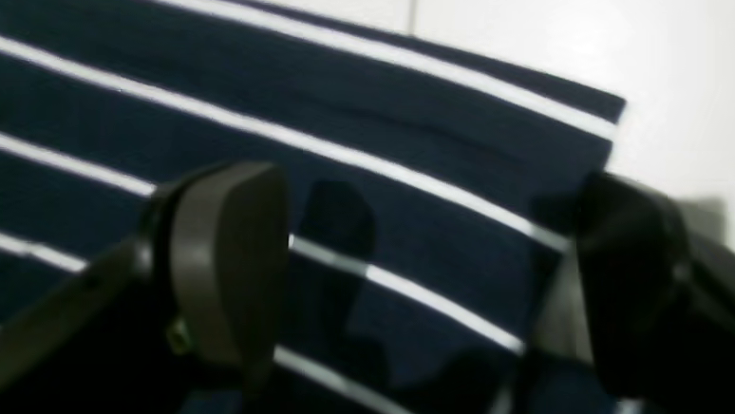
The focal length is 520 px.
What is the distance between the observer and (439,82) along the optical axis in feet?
0.430

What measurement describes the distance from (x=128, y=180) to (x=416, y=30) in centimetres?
9.6

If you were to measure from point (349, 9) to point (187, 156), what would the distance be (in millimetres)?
65

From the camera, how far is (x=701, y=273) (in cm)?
6.7

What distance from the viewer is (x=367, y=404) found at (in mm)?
129

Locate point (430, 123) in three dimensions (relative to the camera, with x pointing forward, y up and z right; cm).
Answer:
(13.3, 2.1, 1.6)

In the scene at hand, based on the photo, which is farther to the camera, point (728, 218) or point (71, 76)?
point (71, 76)

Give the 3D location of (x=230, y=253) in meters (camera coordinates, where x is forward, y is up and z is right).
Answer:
(0.080, -0.007, -0.020)

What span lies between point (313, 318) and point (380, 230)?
3.2cm

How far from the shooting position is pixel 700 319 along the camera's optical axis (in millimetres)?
65

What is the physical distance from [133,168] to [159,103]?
0.021m

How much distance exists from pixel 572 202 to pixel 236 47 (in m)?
0.101

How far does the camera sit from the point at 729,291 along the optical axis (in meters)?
0.062

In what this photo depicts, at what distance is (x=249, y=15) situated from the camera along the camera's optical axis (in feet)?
0.497

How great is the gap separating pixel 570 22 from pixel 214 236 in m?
0.091

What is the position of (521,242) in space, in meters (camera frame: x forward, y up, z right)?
(0.125, -0.009, 0.038)

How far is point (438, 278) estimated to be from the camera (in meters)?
0.132

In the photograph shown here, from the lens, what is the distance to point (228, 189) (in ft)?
0.268

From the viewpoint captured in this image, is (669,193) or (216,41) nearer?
(669,193)

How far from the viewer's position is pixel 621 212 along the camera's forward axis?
0.268 feet
